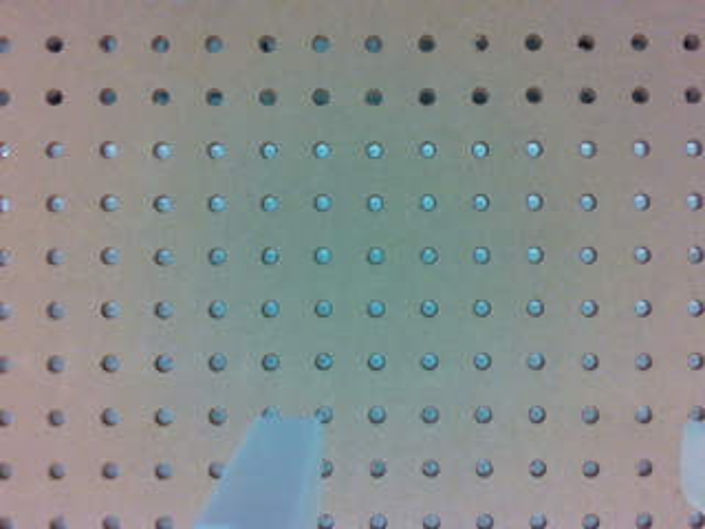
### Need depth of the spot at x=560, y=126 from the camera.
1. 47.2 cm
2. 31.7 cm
2. 31.7 cm

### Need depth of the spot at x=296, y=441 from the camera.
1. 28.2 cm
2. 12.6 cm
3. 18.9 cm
2. 12.6 cm

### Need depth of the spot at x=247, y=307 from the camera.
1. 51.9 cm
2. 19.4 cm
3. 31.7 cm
3. 31.7 cm

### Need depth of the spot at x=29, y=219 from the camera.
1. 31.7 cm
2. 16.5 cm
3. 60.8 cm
1. 31.7 cm

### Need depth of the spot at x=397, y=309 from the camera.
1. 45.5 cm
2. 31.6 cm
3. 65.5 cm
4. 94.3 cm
2. 31.6 cm

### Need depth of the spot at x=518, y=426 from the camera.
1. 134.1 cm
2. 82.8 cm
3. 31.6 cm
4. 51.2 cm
3. 31.6 cm

